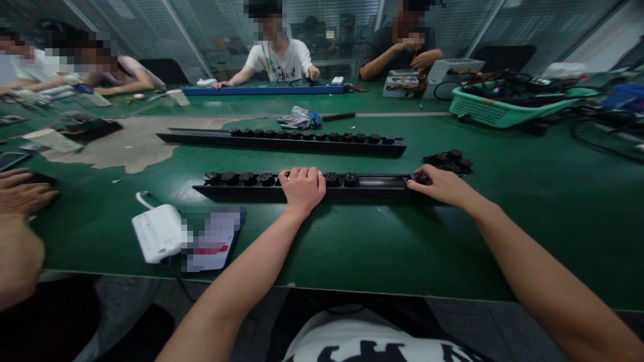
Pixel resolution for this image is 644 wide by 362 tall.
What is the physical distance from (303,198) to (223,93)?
1.17 metres

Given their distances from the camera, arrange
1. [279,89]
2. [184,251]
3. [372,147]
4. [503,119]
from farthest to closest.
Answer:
1. [279,89]
2. [503,119]
3. [372,147]
4. [184,251]

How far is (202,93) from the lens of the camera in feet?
3.14

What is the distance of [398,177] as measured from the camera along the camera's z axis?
382 millimetres

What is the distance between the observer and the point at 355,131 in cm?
62.0

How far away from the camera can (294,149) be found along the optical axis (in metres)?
0.52

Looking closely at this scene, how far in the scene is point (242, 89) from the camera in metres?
0.94

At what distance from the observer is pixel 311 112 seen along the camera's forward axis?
2.210ft

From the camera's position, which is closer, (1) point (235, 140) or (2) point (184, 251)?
(2) point (184, 251)

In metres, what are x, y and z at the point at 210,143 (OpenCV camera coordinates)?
(-0.413, -0.205, 0.568)

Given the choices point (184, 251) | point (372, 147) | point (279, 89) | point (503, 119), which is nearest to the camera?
point (184, 251)

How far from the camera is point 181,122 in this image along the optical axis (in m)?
0.73

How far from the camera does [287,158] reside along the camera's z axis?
1.640 feet

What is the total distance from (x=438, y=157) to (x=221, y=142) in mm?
706

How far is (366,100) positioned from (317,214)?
90.1 cm

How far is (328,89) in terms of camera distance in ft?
3.05

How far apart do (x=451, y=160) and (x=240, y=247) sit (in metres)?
0.57

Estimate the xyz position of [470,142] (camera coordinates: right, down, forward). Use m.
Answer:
(0.484, -0.193, 0.520)

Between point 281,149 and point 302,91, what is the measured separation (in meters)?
0.72

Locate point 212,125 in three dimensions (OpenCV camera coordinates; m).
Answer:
(-0.498, -0.361, 0.700)

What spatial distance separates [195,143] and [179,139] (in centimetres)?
8.4

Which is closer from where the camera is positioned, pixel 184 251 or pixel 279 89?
pixel 184 251
